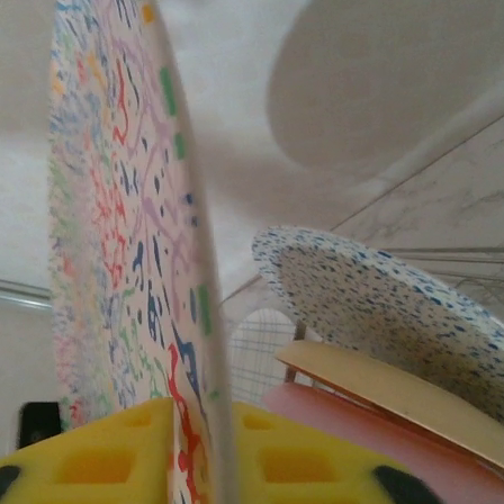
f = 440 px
(1) To protect a centred gripper from the pink plate at column 365, row 433, on which side should a bumper pad go, left or right?
Solution: Right
(2) Does the orange plate at column 398, row 399 come before or after the image centre in a right-to-left scan?
Solution: Before
